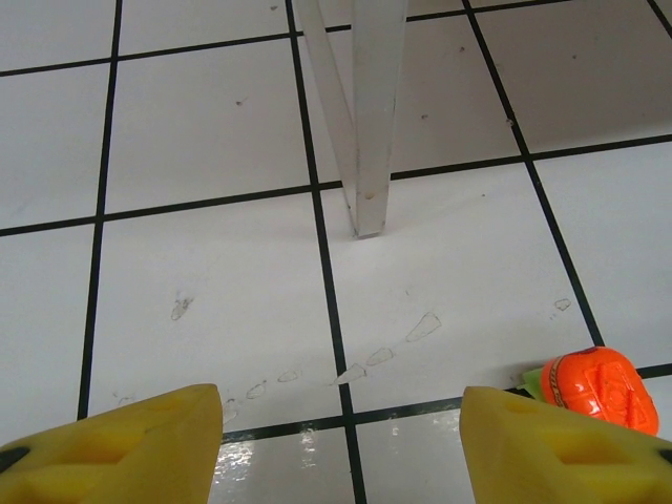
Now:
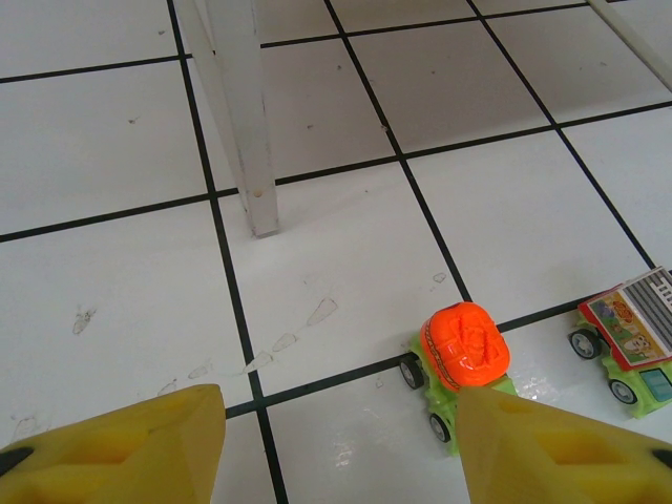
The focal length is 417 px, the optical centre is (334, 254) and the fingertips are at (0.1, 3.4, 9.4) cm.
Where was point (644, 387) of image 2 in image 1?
out of view
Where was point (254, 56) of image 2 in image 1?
[396, 50]
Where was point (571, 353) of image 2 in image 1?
out of view
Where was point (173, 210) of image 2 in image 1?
[274, 200]
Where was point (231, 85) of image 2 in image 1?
[363, 80]
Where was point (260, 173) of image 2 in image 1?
[376, 175]
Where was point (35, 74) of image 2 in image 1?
[149, 51]
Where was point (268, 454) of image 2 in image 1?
[353, 475]
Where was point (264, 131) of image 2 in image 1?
[389, 131]
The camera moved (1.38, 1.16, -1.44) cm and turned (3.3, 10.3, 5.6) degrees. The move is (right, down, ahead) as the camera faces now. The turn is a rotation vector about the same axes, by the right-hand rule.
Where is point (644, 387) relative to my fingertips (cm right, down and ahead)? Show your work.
In image 1: out of view, so can't triangulate
Depth by eye ≈ 16.0 cm
Right of the camera ≈ 12.1 cm
Down from the camera ≈ 5.2 cm
From the fingertips = (right, down, depth) − fingertips = (12.1, 5.2, 16.0) − (0.1, 3.4, 9.4) = (12.0, 1.8, 6.6) cm
Between the fingers? no
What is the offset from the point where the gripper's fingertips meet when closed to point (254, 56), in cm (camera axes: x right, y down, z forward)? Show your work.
In image 1: (396, 50)
Lens distortion: small
With the camera's turn undone = (396, 50) rotated by (-3.3, -10.3, -5.6) degrees = (302, 79)
Disparity in x = 302 − 254 = 48 px
Pixels from centre = 302 − 334 = -32 px
Depth = (focal length × move right − pixels from centre × move ahead) ÷ disparity = (417 × 1.38 − (-32) × (-1.44)) ÷ 48 = (575.46 − 46.08) ÷ 48 = 529.38 ÷ 48 = 11.0 cm
Right of the camera = (x − centre x) × depth ÷ focal length = (254 − 334) × 11.0 ÷ 417 = -2.1 cm
Down from the camera = (y − centre y) × depth ÷ focal length = (56 − 254) × 11.0 ÷ 417 = -5.2 cm
From the fingertips = (right, down, depth) − fingertips = (-2.1, -5.2, 11.0) − (0.1, 3.4, 9.4) = (-2.2, -8.6, 1.6) cm
Between the fingers? no
